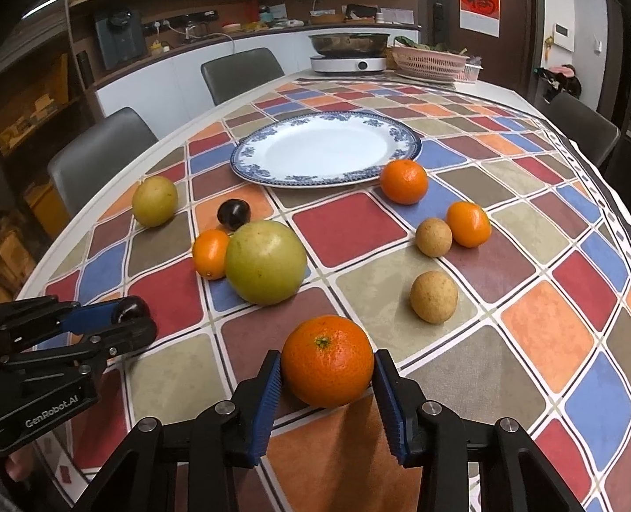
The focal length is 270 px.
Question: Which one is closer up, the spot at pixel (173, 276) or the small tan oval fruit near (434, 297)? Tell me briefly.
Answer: The small tan oval fruit near (434, 297), it seems.

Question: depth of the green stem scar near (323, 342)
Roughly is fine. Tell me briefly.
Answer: The green stem scar near (323, 342) sits about 99 mm away.

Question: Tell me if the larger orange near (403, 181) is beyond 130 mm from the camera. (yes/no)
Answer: Yes.

